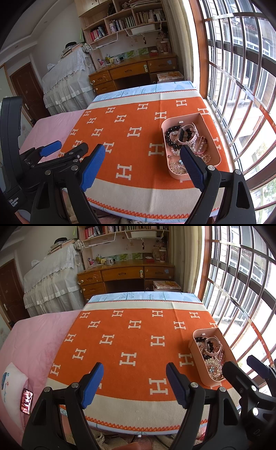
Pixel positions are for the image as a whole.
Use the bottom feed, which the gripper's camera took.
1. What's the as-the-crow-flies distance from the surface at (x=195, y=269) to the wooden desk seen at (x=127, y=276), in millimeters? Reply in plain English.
The distance of the surface at (x=195, y=269) from the wooden desk seen at (x=127, y=276) is about 760 millimeters.
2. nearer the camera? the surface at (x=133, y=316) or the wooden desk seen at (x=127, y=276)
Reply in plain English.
Of the surface at (x=133, y=316) and the wooden desk seen at (x=127, y=276), the one in front from the camera's view is the surface at (x=133, y=316).
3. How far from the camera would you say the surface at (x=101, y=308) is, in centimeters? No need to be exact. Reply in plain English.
In camera coordinates, the surface at (x=101, y=308) has a depth of 51 centimeters.
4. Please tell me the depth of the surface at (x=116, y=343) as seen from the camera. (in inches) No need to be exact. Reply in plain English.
The distance from the camera to the surface at (x=116, y=343) is 14 inches.
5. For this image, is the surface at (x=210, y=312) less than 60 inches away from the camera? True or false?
True
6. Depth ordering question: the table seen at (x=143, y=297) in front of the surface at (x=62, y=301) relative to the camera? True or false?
True
